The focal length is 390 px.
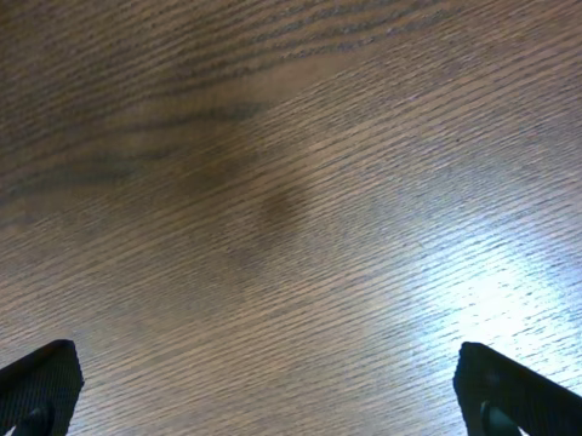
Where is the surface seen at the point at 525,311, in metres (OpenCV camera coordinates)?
(0.091, 0.037, 0.159)

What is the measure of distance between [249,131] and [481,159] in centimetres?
8.5

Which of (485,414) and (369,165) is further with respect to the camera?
(369,165)

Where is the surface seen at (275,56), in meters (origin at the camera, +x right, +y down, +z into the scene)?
(-0.006, -0.057, 0.138)

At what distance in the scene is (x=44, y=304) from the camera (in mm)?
153

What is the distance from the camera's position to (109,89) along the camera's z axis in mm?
138

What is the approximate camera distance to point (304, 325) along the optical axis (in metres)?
0.158

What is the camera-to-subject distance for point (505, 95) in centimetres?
14.3

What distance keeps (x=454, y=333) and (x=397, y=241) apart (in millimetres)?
45

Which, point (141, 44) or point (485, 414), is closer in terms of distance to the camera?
point (485, 414)

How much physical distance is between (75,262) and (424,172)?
138 millimetres

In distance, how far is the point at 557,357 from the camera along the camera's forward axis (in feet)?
0.536

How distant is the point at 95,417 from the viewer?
163mm

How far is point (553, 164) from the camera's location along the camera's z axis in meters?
0.148

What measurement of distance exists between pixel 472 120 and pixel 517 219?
0.135 ft

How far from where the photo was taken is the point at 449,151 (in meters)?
0.146

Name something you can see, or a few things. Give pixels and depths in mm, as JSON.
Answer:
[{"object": "desk", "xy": [243, 182], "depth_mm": 146}]
